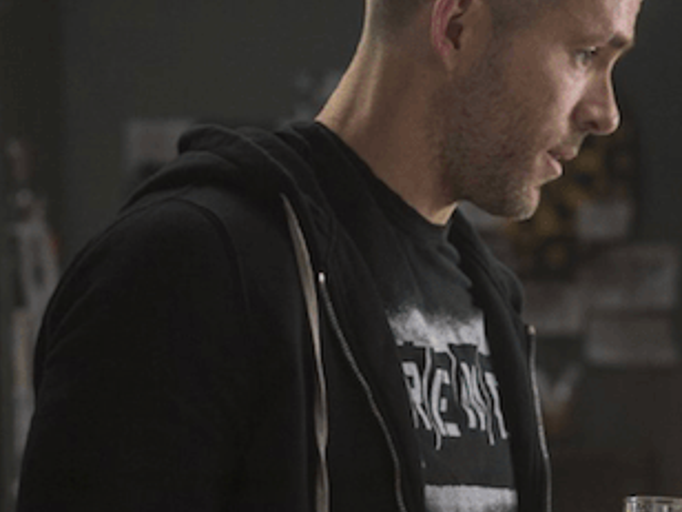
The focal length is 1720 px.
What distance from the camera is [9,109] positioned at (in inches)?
149

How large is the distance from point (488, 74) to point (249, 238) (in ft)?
1.16

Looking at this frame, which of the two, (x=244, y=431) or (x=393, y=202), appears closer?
(x=244, y=431)

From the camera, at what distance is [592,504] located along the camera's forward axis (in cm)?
384

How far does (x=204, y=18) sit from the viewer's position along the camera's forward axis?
4.17m

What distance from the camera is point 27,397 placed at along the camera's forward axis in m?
3.69

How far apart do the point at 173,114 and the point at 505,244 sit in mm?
853

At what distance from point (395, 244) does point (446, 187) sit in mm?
95

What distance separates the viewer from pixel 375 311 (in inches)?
62.7

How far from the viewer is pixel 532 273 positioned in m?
3.99

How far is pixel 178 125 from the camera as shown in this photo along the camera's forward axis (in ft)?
13.6

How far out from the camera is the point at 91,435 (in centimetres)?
139

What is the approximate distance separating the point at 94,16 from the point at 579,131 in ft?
8.41

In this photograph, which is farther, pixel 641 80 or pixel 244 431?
pixel 641 80

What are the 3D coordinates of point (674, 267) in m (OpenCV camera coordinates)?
(0.78, 0.02, 3.98)

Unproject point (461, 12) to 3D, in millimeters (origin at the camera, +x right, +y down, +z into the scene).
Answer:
(120, -241, 1725)

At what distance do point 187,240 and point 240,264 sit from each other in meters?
0.05

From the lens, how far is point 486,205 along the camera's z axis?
5.78ft

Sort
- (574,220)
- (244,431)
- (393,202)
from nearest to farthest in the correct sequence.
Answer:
1. (244,431)
2. (393,202)
3. (574,220)

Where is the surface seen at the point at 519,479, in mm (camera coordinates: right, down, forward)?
(183, 231, 1765)

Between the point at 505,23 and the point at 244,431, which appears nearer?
the point at 244,431

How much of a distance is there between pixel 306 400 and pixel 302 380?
2 centimetres

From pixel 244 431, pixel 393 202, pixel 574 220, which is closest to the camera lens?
pixel 244 431
